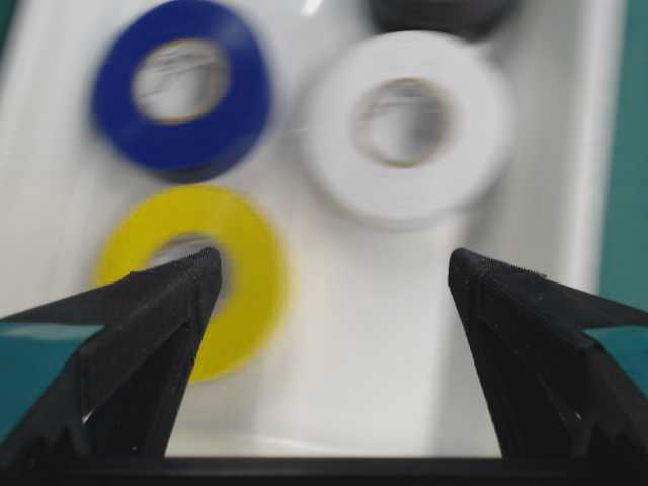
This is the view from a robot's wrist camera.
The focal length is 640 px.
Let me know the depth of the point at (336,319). 24.8cm.
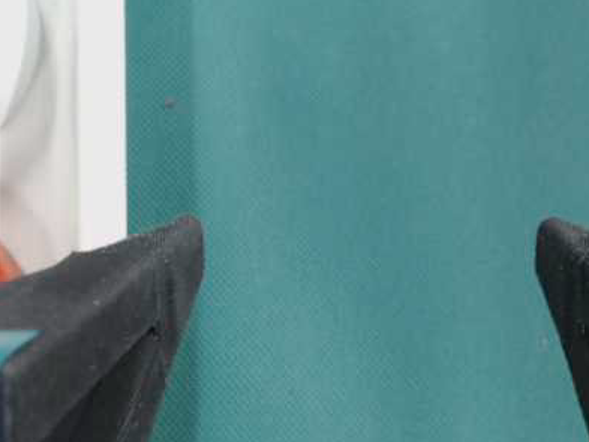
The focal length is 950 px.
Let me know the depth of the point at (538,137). 25.6cm.
